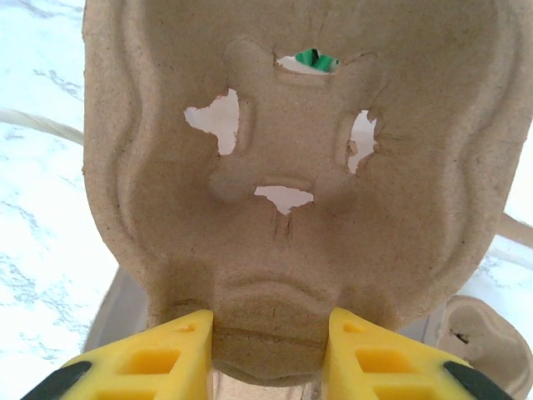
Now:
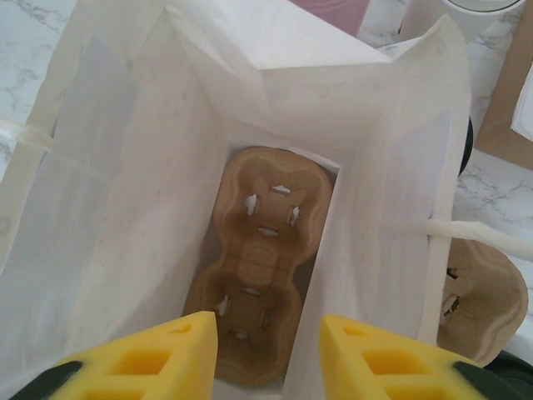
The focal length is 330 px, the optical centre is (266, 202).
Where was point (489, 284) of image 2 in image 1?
[499, 351]
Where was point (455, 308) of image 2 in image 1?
hidden
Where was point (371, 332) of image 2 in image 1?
on the gripper
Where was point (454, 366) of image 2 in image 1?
on the gripper
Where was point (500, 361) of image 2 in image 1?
out of view
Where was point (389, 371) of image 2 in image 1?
on the gripper
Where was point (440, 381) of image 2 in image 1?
on the gripper
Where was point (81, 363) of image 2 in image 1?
on the gripper
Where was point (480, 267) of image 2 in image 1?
[491, 335]
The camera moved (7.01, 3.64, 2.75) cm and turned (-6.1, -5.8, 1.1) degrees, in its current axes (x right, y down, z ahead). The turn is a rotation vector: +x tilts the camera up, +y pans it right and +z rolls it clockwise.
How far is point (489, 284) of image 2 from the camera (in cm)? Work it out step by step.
Match in image 1: (499, 351)
Lens distortion: small
Corrected for the turn = (499, 351) rotated by (6.1, 5.8, -1.1) degrees = (544, 316)
Parallax in x = 544 − 489 = 55 px
Pixels from centre = 544 − 266 = 278 px
Depth = (focal length × move right − pixels from centre × move ahead) / parallax = (330 × 7.01 − 278 × 2.75) / 55 = (2313.3 − 764.5) / 55 = 1548.8 / 55 = 28.2 cm
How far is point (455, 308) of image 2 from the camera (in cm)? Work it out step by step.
Match in image 1: hidden, so can't triangulate
Estimated depth ≈ 29.4 cm
